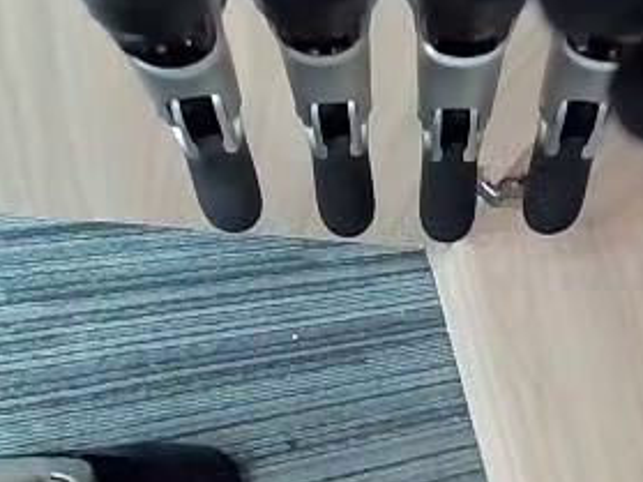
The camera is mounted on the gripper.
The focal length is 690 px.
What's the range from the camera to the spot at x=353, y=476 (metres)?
0.581 m

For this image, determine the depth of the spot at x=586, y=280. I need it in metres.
0.618 m

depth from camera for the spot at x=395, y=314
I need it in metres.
0.649 m

